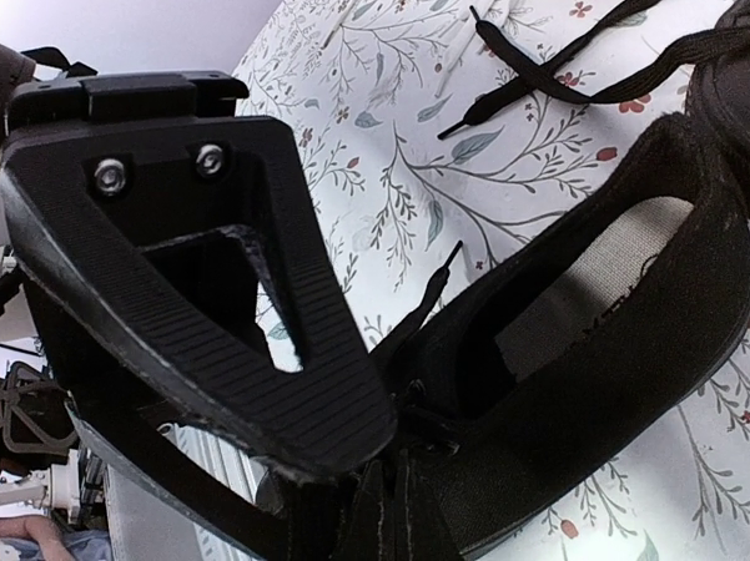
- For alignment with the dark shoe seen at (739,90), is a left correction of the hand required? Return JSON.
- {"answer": false}
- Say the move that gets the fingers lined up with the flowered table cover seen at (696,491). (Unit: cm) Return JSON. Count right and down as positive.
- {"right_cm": 9.9, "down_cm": 2.4}
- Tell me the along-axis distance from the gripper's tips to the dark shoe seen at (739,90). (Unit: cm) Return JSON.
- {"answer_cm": 3.5}
